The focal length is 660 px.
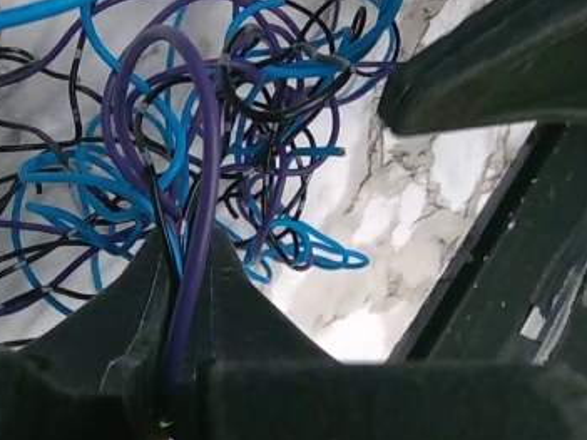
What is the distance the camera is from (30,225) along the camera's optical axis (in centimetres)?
17.3

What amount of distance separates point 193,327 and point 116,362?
0.054 feet

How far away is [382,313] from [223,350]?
0.632 feet

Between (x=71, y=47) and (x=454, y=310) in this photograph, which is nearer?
(x=71, y=47)

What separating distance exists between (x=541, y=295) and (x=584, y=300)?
1.42 inches

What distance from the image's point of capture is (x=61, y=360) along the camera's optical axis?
74mm

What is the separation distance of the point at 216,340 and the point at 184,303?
0.015 meters

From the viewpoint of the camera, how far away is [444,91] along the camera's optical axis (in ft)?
0.338

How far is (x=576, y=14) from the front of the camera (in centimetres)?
9.7

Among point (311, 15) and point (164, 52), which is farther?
point (311, 15)

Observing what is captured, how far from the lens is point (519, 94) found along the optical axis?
0.369 feet

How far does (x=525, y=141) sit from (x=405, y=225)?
84 millimetres

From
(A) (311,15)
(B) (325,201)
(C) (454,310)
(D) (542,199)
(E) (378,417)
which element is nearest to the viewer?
(E) (378,417)

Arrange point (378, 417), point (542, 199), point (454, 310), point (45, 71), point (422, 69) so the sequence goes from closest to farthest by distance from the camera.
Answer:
point (378, 417) < point (422, 69) < point (45, 71) < point (454, 310) < point (542, 199)

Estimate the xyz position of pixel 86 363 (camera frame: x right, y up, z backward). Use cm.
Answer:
(-2.4, -1.6, -7.4)

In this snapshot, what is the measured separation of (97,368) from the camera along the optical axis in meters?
0.071

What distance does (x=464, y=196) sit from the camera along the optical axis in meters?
0.289

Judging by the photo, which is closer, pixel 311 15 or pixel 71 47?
pixel 71 47

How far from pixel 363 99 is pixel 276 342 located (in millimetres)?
173

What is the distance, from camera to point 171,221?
133mm

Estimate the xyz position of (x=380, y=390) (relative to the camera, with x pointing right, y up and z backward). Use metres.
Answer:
(0.004, -0.008, -0.034)

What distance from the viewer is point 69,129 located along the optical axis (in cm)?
17.8

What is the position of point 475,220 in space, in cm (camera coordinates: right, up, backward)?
(7.8, 0.1, -29.6)
